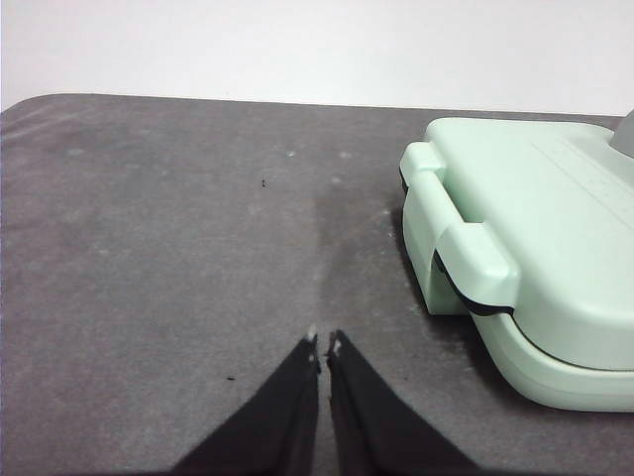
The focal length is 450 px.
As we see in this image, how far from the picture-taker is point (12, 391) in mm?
240

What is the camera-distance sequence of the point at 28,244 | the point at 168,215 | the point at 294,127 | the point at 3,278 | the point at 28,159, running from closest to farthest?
the point at 3,278 < the point at 28,244 < the point at 168,215 < the point at 28,159 < the point at 294,127

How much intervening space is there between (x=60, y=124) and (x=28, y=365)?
408 mm

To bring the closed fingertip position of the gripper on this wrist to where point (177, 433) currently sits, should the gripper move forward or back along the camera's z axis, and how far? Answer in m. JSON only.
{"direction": "forward", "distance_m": 0.102}

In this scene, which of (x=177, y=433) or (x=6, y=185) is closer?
(x=177, y=433)

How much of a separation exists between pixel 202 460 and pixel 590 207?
10.32 inches

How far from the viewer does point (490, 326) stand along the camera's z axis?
24.3 centimetres

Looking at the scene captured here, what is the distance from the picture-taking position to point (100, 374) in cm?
25.2

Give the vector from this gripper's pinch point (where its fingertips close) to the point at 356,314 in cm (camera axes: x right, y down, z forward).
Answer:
(2.0, 2.2, 18.1)

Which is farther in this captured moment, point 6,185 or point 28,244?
point 6,185

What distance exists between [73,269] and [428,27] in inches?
22.26

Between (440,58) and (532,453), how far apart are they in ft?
1.94

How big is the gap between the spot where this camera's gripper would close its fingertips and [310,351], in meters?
0.01

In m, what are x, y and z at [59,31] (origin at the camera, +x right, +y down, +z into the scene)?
(-0.363, -0.285, 0.619)

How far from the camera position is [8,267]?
325 mm

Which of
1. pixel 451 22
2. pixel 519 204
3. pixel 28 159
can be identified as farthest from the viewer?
pixel 451 22

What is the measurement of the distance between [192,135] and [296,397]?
1.718 ft

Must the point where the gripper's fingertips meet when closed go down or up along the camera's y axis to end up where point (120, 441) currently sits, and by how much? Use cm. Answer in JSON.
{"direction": "down", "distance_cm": 6.9}

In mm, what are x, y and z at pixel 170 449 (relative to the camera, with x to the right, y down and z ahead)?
(-74, 102, 218)

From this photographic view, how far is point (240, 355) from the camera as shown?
0.27 metres

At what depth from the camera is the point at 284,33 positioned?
0.64 meters

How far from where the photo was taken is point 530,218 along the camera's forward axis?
248mm

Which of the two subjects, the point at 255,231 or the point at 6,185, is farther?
the point at 6,185

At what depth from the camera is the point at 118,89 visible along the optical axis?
66.7 cm

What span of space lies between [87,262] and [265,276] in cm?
13.2

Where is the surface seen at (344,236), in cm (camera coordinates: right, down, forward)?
(1.7, -0.2, 38.5)

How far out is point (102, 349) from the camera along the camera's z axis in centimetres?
26.7
